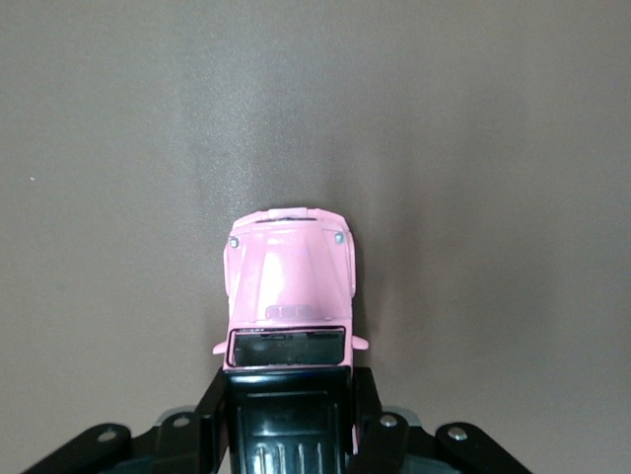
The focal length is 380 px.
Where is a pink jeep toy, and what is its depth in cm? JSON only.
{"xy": [288, 257], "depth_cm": 14.3}
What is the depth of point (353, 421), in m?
0.137
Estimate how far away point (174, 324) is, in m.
0.168
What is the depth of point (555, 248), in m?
0.162
